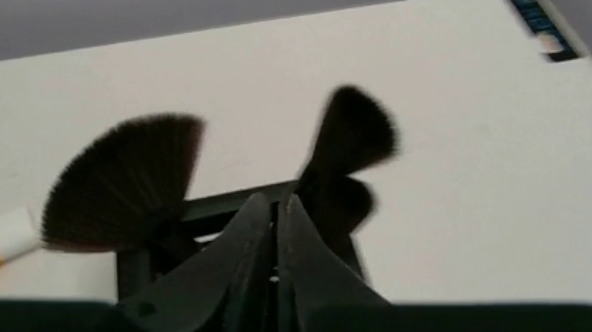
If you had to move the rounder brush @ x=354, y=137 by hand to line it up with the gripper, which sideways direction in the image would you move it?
left
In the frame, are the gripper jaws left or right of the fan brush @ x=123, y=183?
right
